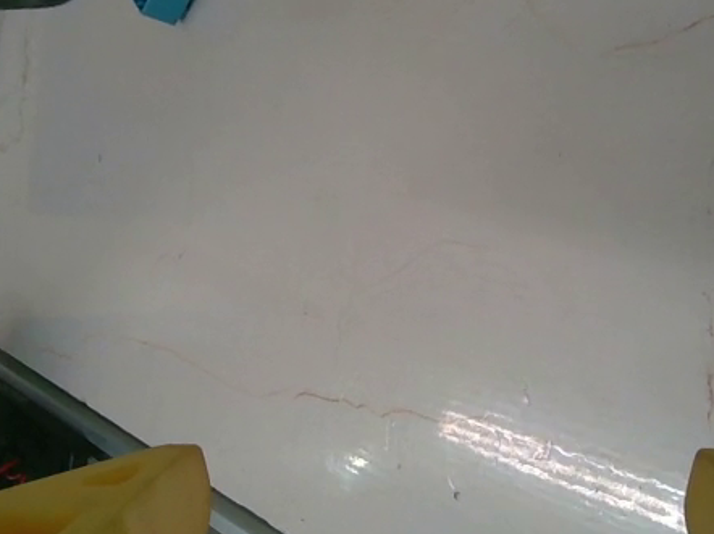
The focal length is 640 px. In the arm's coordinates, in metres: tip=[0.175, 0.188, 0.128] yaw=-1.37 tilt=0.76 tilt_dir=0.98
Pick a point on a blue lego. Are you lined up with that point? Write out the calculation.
Blue lego: at (163, 0)
Going straight down, the gripper lands at: (662, 378)
Gap right in the image ≈ -0.235 m
Gap up in the image ≈ 0.168 m
Image right, in the arm's axes = (cos(yaw), sin(yaw)) = (cos(-1.37), sin(-1.37)) = (0.199, -0.980)
Image up, in the arm's axes = (-sin(yaw), cos(yaw)) = (0.980, 0.199)
Move = gap right × image right + gap up × image up = -0.235 × (0.199, -0.980) + 0.168 × (0.980, 0.199) = (0.118, 0.264) m
Target = tip + move = (0.175, 0.188) + (0.118, 0.264) = (0.293, 0.452) m
Length of the move = √(0.118² + 0.264²) = 0.289 m
Lined up (within 0.02 m)? 0.289 ≥ 0.02, so no
